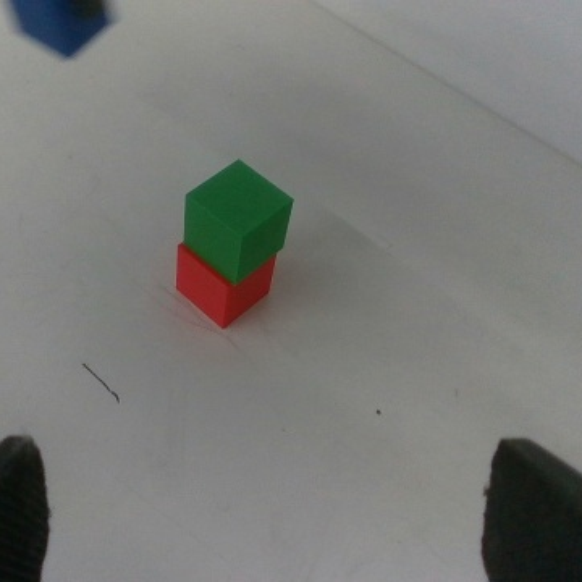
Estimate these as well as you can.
<question>gap between jaw tips and the green cube?</question>
<answer>Roughly 0.346 m.</answer>
